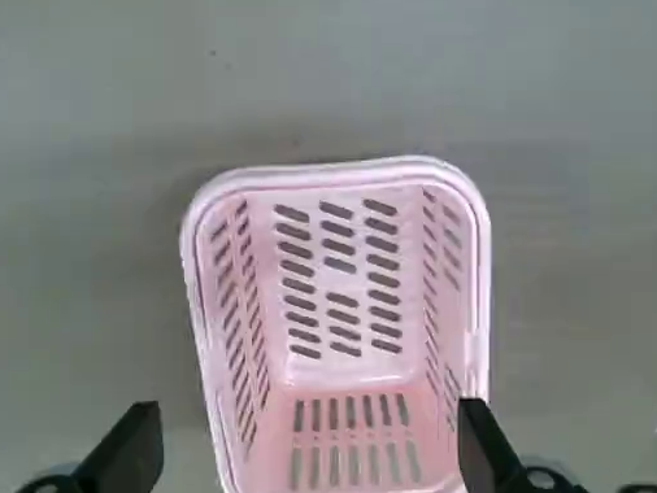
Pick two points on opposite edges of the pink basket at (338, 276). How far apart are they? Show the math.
True size ≈ 19.9 cm
Opposite edges: (198, 354), (489, 332)
Apparent size = √((489 − 198)² + (354 − 332)²) = 292 px
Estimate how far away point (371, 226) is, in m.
0.476
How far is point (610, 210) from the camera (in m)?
0.478
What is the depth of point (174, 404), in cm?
52.6
